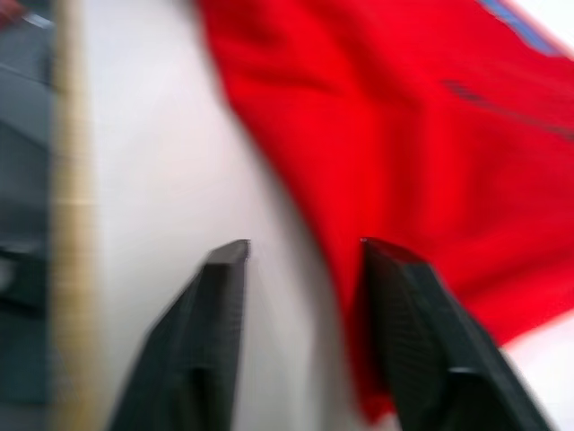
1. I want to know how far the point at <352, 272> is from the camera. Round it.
About 4 inches
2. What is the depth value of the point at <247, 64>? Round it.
About 6 inches
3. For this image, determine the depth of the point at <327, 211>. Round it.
About 4 inches
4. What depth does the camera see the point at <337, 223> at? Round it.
About 4 inches
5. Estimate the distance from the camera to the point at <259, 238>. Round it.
About 4 inches
